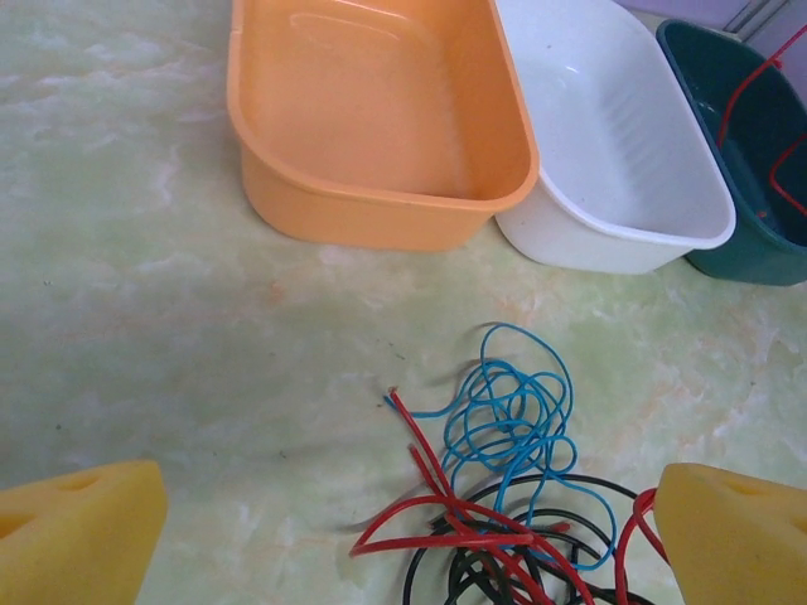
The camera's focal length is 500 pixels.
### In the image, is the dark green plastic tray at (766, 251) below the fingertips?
No.

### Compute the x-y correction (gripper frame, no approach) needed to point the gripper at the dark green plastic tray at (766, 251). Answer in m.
It's 0.249 m right and 0.065 m down.

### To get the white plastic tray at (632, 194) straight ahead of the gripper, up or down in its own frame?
Shift down.

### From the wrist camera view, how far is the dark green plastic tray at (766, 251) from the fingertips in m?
It measures 0.362 m.

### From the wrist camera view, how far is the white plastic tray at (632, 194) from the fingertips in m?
It measures 0.370 m.

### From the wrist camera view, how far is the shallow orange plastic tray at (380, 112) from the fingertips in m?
It measures 0.291 m.

